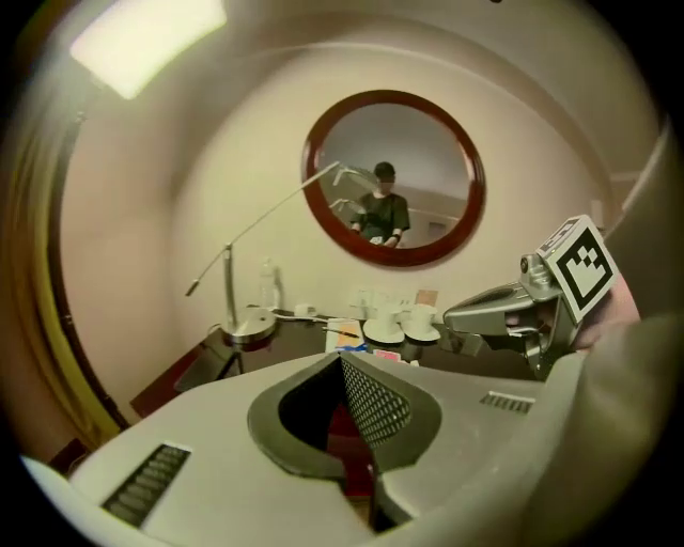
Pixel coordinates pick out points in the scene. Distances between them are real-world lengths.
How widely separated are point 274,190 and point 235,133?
1.323 ft

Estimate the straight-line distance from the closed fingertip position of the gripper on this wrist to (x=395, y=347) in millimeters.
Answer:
451

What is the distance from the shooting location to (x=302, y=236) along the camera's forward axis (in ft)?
2.031

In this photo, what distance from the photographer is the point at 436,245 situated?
1.927 ft

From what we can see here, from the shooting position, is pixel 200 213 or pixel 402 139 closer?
pixel 402 139

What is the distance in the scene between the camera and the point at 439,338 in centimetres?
53.3

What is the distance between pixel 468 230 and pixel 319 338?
0.730m

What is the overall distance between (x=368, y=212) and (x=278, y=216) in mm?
354

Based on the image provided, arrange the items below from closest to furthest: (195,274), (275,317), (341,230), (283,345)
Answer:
(283,345) < (275,317) < (341,230) < (195,274)

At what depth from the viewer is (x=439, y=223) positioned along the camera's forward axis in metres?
0.581

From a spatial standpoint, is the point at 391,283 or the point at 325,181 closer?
the point at 325,181

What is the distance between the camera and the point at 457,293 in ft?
2.086

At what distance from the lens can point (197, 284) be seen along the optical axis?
0.431 m

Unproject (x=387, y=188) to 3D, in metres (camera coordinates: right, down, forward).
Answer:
(0.187, -0.315, 0.571)

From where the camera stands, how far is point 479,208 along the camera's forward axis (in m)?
0.549

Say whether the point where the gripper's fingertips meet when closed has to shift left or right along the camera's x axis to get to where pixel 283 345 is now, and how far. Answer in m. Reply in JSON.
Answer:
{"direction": "left", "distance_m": 0.170}

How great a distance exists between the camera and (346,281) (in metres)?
0.641

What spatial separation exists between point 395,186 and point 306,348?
0.653m

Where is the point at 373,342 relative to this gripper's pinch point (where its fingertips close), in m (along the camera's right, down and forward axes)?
(0.106, 0.185, 0.389)

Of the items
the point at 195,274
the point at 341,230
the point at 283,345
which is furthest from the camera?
the point at 195,274

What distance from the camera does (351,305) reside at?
652mm

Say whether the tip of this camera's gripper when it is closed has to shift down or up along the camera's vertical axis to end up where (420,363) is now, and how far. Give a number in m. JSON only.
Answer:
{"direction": "down", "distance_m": 0.219}

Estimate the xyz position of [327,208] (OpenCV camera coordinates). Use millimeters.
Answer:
(-43, -232, 587)

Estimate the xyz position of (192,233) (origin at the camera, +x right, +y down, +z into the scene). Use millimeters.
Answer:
(-721, -181, 628)

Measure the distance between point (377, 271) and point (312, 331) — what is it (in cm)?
33.5

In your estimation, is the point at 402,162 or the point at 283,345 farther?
the point at 402,162

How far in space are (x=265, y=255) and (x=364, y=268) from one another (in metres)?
0.411
